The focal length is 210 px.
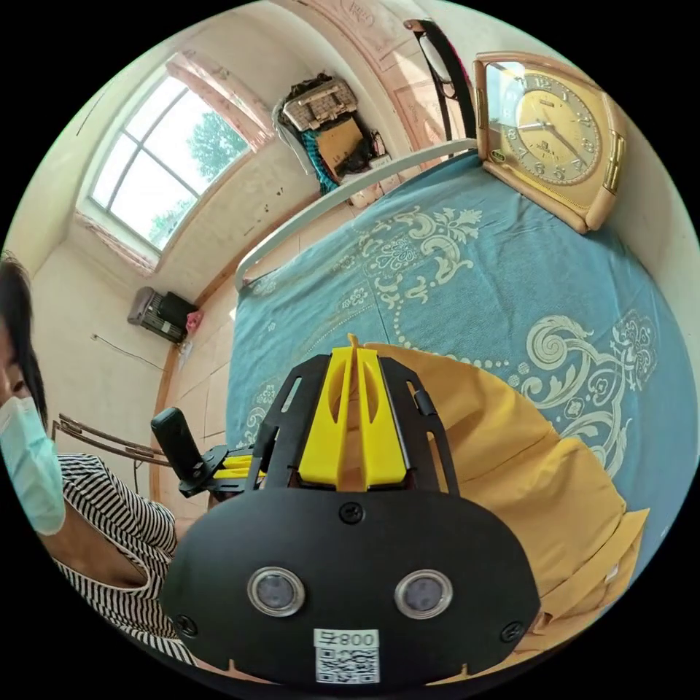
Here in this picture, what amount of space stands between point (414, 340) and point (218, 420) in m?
1.79

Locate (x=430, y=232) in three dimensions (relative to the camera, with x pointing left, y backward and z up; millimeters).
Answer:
(-155, -353, 251)

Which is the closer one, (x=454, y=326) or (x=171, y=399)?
(x=454, y=326)

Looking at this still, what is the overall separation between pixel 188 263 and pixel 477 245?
3543mm

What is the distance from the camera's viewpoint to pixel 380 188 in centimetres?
145.4

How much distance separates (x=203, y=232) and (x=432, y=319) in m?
3.14

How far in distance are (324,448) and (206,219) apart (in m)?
3.14

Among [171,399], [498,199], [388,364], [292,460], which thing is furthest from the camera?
[171,399]

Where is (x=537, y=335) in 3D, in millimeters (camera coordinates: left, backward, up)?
(-245, -206, 29)

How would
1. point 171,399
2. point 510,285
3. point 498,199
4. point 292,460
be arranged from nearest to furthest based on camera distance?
point 292,460 → point 510,285 → point 498,199 → point 171,399

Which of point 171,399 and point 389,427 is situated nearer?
point 389,427

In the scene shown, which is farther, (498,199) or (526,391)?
(498,199)

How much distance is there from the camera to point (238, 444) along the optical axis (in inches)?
15.47

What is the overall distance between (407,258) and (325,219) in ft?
6.49

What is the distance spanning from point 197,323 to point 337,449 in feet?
11.52

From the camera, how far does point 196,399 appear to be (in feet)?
5.96

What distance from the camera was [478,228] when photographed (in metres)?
0.30

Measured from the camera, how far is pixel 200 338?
92.10 inches

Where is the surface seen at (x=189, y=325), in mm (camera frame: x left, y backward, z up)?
(2530, -2559, 482)

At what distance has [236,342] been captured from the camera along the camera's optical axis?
54.4 cm

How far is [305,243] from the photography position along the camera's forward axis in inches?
70.57

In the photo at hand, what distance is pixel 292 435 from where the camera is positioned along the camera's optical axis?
0.07 metres

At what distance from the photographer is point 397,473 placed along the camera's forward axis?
0.06m
